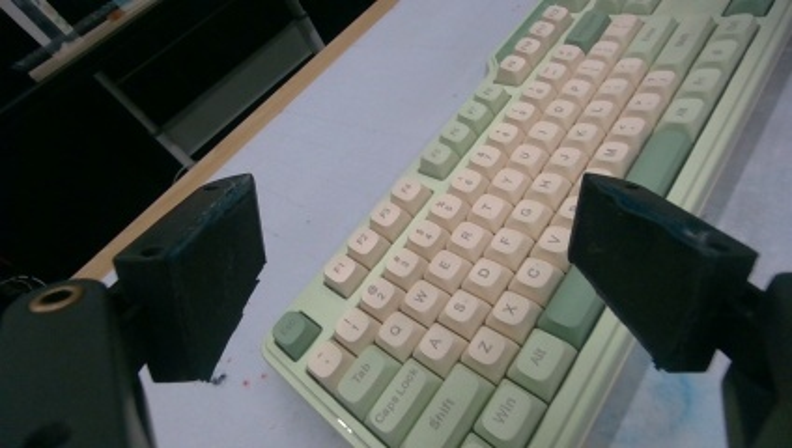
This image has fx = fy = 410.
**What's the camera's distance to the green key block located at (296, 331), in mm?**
Around 191 millimeters.

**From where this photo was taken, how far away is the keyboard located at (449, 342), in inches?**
6.5 inches, roughly.

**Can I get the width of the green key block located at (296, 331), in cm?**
Best guess: 1.9 centimeters.

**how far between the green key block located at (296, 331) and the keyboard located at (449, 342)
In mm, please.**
Around 74 millimeters.

